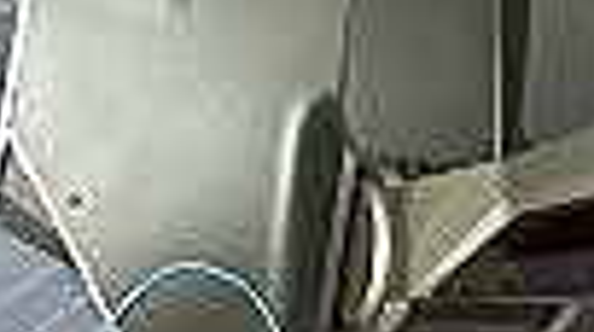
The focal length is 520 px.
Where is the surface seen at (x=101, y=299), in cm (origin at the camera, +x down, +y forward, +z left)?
(8.9, 35.9, 12.8)

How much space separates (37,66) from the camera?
36.3cm

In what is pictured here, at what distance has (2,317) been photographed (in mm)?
648

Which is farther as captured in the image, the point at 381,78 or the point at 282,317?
the point at 381,78

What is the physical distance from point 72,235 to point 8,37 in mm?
376

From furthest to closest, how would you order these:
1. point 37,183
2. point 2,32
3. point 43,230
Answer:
point 2,32 > point 43,230 > point 37,183

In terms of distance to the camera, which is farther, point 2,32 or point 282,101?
point 2,32

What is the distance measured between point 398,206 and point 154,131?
181 millimetres

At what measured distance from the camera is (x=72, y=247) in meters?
0.36

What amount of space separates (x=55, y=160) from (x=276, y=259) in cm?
16.5

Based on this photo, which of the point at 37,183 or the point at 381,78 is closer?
the point at 37,183

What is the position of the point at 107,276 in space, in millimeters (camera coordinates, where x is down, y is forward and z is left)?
(74, 363, 125)

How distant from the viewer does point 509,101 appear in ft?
1.63

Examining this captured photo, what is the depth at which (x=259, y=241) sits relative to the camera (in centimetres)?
39.8

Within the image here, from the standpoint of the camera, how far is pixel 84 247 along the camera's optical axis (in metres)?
0.36

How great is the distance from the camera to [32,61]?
36.1cm

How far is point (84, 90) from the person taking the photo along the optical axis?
1.217 feet

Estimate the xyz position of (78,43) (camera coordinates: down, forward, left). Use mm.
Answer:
(-82, 372, 145)

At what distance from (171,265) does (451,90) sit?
300 mm

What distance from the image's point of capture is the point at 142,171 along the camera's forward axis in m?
0.38

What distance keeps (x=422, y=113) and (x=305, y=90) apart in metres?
0.13

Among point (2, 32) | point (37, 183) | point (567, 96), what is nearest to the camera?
point (37, 183)

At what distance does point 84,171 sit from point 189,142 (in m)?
0.07
